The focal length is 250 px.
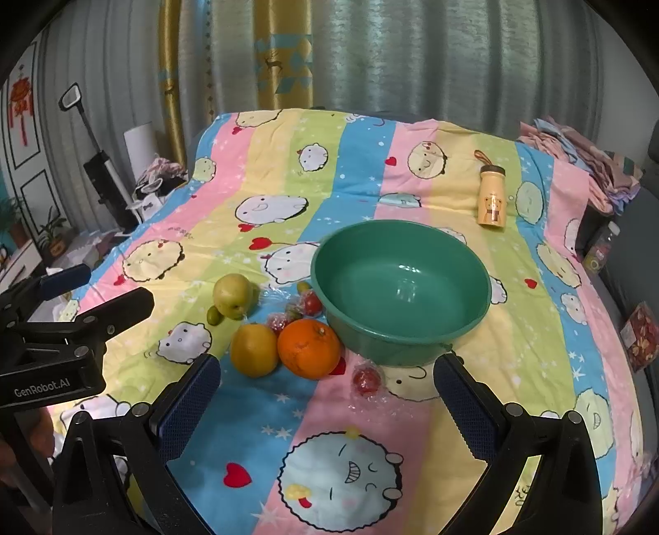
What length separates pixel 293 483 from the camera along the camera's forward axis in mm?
170

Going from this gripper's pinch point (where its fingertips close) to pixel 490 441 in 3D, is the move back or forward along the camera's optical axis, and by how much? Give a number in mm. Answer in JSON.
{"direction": "back", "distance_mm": 74}

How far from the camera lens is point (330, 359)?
237 mm

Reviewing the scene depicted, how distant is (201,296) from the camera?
34.8 centimetres

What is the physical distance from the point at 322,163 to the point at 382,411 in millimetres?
558

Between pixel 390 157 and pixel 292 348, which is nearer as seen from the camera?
pixel 292 348

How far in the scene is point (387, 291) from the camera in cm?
34.9

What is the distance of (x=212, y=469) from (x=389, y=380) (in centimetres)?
20.4

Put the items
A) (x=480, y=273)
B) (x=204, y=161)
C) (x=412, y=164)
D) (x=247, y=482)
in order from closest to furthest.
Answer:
(x=247, y=482) → (x=480, y=273) → (x=412, y=164) → (x=204, y=161)

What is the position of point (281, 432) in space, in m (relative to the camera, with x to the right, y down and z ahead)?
(-0.044, 0.142, 0.207)

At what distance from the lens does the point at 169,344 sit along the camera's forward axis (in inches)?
10.99

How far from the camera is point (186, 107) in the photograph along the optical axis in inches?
31.10

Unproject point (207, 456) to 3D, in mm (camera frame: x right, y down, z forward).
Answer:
(-115, 168, 182)

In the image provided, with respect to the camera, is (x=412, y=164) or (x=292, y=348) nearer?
(x=292, y=348)

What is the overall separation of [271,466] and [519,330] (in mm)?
354

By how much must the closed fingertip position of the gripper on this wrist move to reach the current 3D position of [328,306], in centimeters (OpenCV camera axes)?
(0.0, -1.4, 10.4)

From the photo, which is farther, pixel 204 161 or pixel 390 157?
pixel 204 161

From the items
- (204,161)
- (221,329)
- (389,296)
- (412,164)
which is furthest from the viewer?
(204,161)

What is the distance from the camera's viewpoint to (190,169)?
2.156ft

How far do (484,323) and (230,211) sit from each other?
54.4cm

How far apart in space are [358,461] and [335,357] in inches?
4.15

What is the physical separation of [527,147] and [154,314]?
2.977 feet

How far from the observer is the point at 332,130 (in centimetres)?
54.9

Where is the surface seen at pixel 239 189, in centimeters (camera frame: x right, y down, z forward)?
(-23.6, -24.7, 62.6)

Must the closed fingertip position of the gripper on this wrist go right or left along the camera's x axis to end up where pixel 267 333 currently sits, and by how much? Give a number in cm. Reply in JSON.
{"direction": "left", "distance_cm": 6.2}

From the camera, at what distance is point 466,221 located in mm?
499

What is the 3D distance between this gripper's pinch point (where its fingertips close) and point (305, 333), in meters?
0.111
